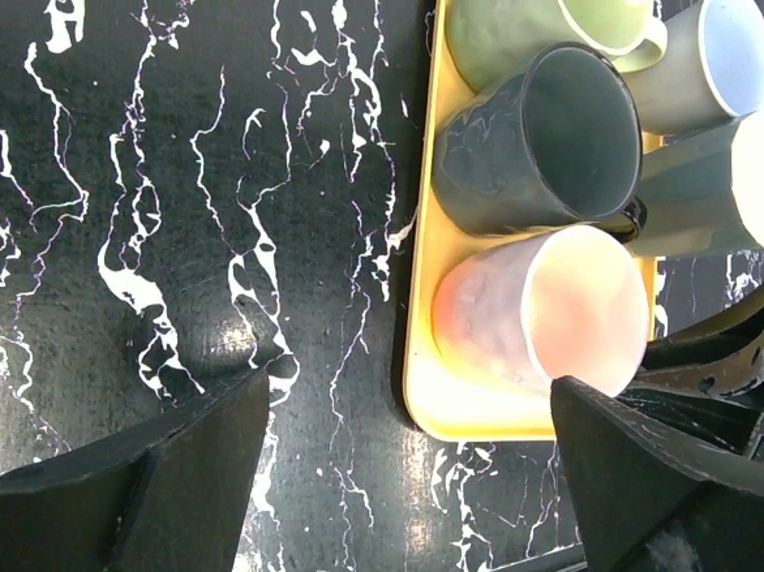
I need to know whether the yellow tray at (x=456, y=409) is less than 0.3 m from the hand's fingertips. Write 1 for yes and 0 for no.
1

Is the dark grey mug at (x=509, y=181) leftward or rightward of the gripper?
right

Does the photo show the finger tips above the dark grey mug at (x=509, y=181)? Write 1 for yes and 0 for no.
0

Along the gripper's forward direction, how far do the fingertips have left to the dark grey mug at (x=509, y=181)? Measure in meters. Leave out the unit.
0.132

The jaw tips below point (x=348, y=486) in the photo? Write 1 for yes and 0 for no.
0

